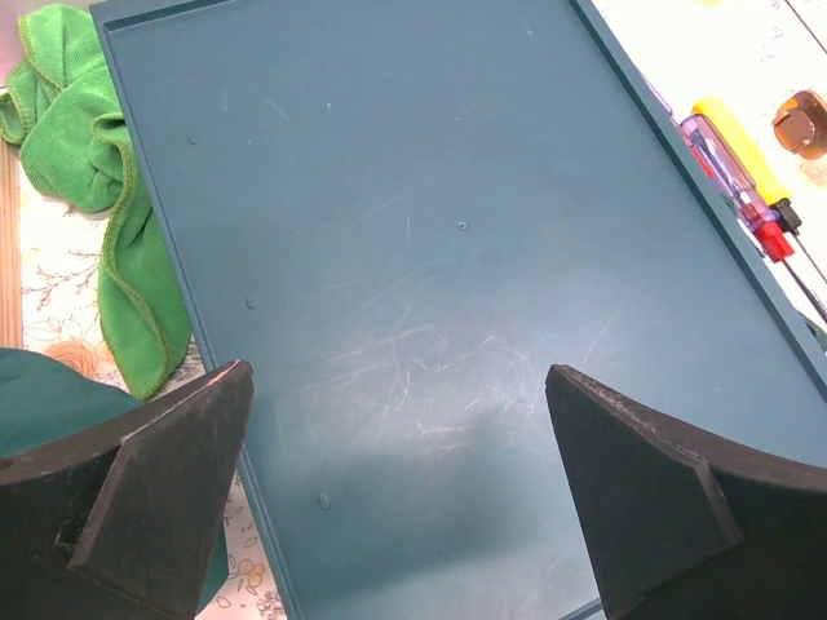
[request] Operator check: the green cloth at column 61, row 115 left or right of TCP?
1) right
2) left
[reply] 2
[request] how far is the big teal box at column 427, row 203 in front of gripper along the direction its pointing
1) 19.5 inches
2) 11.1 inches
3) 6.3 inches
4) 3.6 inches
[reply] 4
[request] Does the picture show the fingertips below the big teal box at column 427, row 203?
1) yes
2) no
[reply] 1
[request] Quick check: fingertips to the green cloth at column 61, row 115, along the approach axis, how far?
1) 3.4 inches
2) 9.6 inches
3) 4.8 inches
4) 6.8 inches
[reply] 2
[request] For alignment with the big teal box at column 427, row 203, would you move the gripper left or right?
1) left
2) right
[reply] 2
